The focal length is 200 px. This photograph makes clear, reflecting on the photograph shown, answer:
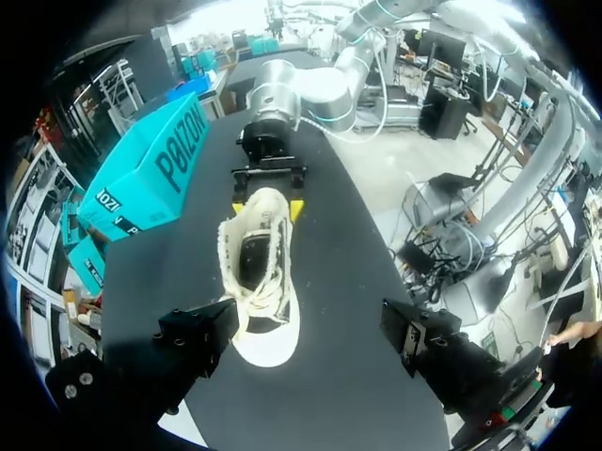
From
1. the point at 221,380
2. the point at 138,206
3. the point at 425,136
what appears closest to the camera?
the point at 221,380

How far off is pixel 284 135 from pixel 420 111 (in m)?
2.069

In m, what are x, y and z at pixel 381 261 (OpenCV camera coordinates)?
(0.116, 0.047, 0.297)

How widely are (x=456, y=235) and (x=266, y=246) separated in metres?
0.979

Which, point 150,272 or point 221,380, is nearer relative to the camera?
point 221,380

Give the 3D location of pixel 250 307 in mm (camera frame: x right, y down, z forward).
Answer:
(-62, 82, 198)

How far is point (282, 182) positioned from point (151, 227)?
322mm

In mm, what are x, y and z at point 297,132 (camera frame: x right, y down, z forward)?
(-26, -264, 482)

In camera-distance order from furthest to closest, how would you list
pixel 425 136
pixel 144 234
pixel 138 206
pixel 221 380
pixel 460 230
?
pixel 425 136 → pixel 460 230 → pixel 144 234 → pixel 138 206 → pixel 221 380

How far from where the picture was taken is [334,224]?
0.334 meters

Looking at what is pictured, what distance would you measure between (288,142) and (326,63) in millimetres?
1262

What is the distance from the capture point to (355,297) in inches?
10.69

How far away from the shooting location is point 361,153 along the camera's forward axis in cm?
148.7

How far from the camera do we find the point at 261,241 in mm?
235

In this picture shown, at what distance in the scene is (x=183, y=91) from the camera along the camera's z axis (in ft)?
3.038

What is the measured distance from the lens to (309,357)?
23.2cm

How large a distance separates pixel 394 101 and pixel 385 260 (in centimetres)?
194.8

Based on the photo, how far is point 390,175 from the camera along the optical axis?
136.4 centimetres

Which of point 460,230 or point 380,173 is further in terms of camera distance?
point 380,173

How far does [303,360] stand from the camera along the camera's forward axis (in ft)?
0.755

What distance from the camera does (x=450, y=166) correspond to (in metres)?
1.450

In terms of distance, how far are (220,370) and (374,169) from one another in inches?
58.89

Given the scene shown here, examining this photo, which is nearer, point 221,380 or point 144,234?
point 221,380
